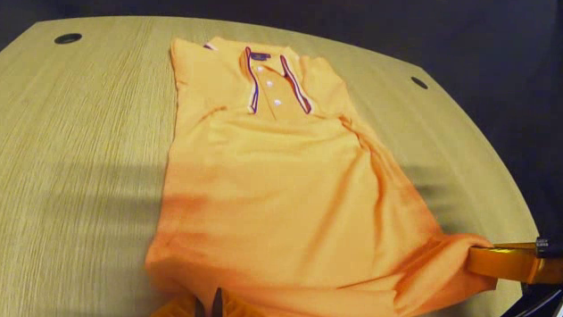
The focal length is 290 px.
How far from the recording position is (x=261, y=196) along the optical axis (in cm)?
26.5

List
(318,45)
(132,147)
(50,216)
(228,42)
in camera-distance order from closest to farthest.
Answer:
1. (50,216)
2. (132,147)
3. (228,42)
4. (318,45)

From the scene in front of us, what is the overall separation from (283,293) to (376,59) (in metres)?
0.672

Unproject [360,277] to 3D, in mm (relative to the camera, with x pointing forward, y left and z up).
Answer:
(231, -77, -116)

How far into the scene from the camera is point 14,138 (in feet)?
0.681

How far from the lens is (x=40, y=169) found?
200mm

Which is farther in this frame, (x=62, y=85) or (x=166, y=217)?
(x=62, y=85)

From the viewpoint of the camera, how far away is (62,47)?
36.1 centimetres

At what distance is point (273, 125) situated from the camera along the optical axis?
341mm

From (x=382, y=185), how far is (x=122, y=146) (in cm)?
28.7

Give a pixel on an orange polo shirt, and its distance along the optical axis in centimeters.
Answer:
(288, 196), 27.6 centimeters

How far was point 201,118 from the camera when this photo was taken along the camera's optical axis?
12.41 inches

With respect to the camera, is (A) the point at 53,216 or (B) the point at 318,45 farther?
(B) the point at 318,45

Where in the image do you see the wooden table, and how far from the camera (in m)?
(20,205), 0.167 m

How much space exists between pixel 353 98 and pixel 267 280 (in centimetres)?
36.4

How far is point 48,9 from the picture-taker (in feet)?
1.269

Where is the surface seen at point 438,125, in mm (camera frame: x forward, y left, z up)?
(516, -325, 78)

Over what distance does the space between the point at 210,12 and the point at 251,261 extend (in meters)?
0.595

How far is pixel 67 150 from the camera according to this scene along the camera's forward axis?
0.742ft
